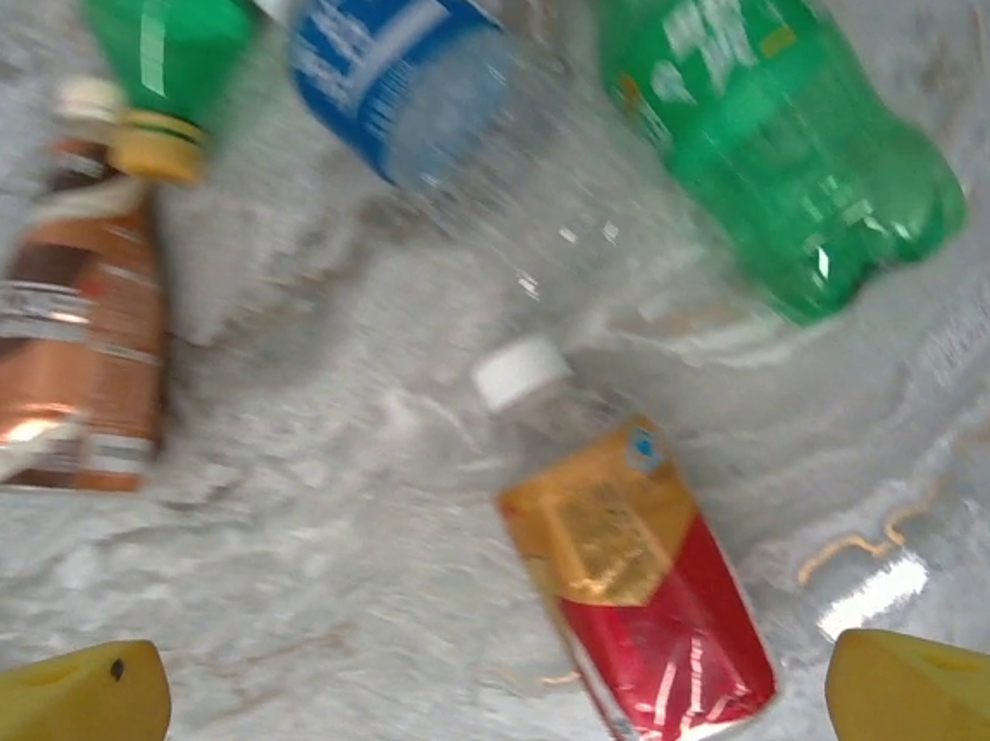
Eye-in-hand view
Along the gripper's forward direction, how far do the fingertips have left to the green bottle at column 780, row 138?
(a) 13.0 cm (b) 23.6 cm (c) 77.1 cm (d) 42.6 cm
(a) 13.0 cm
Along the gripper's forward direction, how far do the fingertips have left to the brown coffee bottle at column 83, row 328?
(a) 11.4 cm (b) 7.9 cm (c) 5.5 cm (d) 16.4 cm
(d) 16.4 cm
Along the gripper's forward direction, how far do the fingertips have left to the blue label at column 402, row 61?
(a) 15.8 cm (b) 64.4 cm (c) 31.9 cm (d) 7.8 cm
(a) 15.8 cm
What's the lateral misalignment of the brown coffee bottle at column 83, row 328 relative to the jaws?
(a) left by 14.8 cm (b) right by 14.8 cm
(a) left by 14.8 cm
To get my fingers lined up with the green bottle at column 780, row 138, which way and how far do I move sideways?
(a) left by 8.0 cm (b) right by 8.0 cm
(b) right by 8.0 cm
how much sideways and how much vertical for the gripper to target the blue label at column 402, row 61
(a) right by 2.7 cm, down by 8.2 cm (b) left by 2.7 cm, up by 8.2 cm (c) left by 2.7 cm, down by 8.2 cm (d) right by 2.7 cm, up by 8.2 cm
(b) left by 2.7 cm, up by 8.2 cm
